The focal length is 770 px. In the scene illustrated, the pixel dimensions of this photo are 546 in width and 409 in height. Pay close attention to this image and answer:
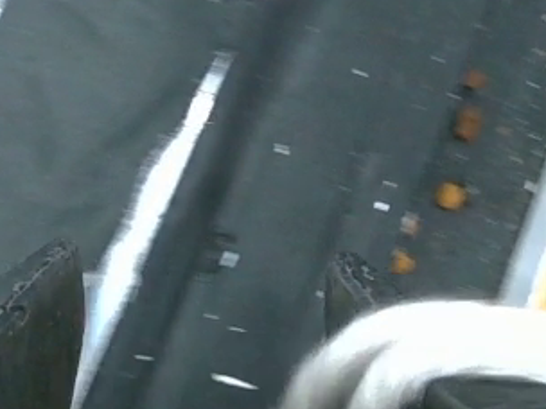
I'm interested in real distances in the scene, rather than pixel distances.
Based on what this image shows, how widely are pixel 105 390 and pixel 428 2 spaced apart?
0.129 m

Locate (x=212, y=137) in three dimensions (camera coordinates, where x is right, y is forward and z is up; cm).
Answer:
(-1.5, 19.0, 1.7)

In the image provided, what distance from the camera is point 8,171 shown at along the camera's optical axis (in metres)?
0.179

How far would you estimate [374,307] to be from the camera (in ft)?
0.356

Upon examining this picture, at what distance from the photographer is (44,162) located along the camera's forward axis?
7.11 inches

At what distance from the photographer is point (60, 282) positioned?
0.403 ft

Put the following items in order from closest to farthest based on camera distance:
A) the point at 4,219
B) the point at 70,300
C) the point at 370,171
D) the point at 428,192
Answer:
the point at 70,300
the point at 4,219
the point at 370,171
the point at 428,192

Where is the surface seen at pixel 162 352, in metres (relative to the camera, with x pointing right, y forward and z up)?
(-0.027, 0.186, -0.036)

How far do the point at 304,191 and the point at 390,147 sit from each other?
26 mm

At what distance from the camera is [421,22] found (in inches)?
8.07

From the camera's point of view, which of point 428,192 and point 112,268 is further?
point 428,192

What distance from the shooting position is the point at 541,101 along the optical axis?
232 mm

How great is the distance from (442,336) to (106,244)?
104 mm

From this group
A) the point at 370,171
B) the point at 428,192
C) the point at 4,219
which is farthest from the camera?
the point at 428,192

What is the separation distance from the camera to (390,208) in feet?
0.659

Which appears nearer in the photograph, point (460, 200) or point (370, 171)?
point (370, 171)

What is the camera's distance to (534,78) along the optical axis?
23.2 centimetres

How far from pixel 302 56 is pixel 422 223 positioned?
0.198ft

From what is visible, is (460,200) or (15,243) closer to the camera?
(15,243)

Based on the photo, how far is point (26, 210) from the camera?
179 millimetres

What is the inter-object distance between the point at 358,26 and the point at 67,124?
0.079m

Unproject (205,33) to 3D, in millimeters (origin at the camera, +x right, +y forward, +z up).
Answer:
(-17, 191, 43)
